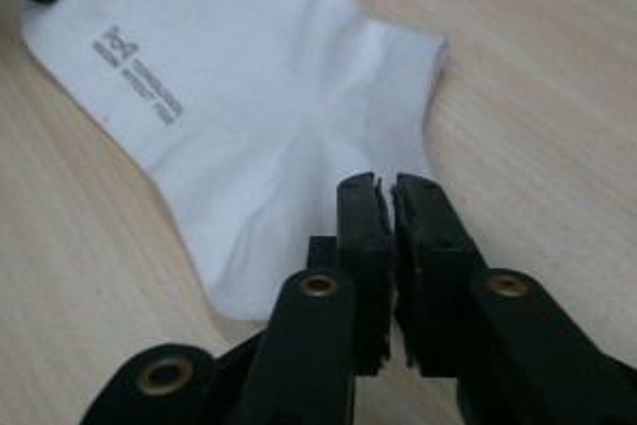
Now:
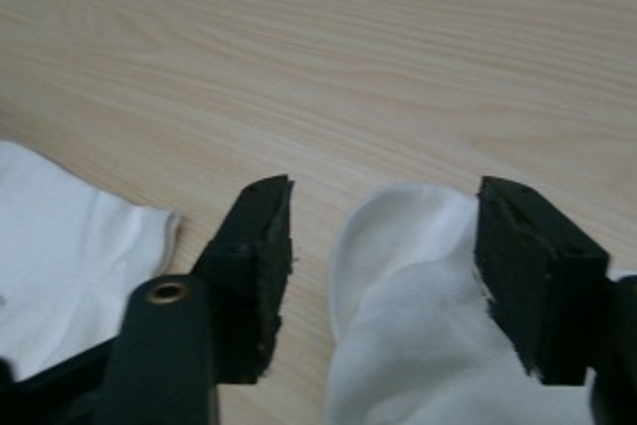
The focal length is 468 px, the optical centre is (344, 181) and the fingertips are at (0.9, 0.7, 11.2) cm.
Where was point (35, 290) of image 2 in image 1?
[226, 105]
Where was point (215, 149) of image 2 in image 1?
out of view
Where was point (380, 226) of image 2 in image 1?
out of view
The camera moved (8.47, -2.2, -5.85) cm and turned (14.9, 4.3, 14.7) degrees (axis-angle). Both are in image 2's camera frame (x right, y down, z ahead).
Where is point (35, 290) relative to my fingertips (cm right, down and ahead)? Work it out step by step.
Match in image 1: (226, 105)
Lens distortion: small
Without the rotation = (226, 105) rotated by (-14.9, -4.3, -14.7) degrees = (188, 264)
Disparity in x = 188 − 35 = 153 px
Pixels from centre = 188 − 344 = -156 px
Depth = (focal length × move right − pixels from centre × move ahead) / disparity = (468 × 8.47 − (-156) × (-5.85)) / 153 = (3963.96 − 912.6) / 153 = 3051.36 / 153 = 19.9 cm
Right of the camera ≈ -13.3 cm
Down from the camera ≈ 4.7 cm
Offset = (right, down, depth) − fingertips = (-13.3, 4.7, 19.9) − (0.9, 0.7, 11.2) = (-14.2, 4.0, 8.7) cm
Between the fingers? no
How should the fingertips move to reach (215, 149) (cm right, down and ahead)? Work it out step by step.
Match in image 1: out of view, so can't triangulate
Estimated depth ≈ 23.0 cm
Right of the camera = (x − centre x) × depth / focal length = (215 − 344) × 23.0 / 468 = -6.3 cm
Down from the camera = (y − centre y) × depth / focal length = (149 − 181) × 23.0 / 468 = -1.6 cm
Offset = (right, down, depth) − fingertips = (-6.3, -1.6, 23.0) − (0.9, 0.7, 11.2) = (-7.2, -2.3, 11.8) cm
Between the fingers? no
